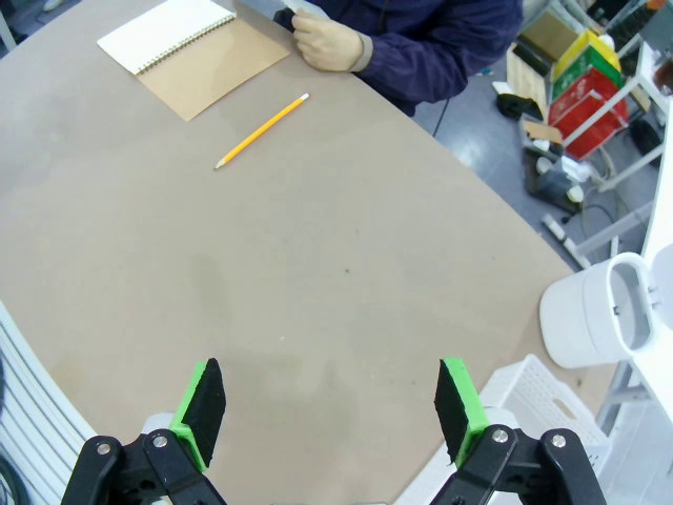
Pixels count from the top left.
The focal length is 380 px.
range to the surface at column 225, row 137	18.7 inches
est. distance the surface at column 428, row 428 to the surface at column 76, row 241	19.0 inches
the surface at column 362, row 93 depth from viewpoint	21.4 inches
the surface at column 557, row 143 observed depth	68.3 inches
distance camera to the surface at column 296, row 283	17.1 inches
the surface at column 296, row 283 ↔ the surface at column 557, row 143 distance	74.9 inches
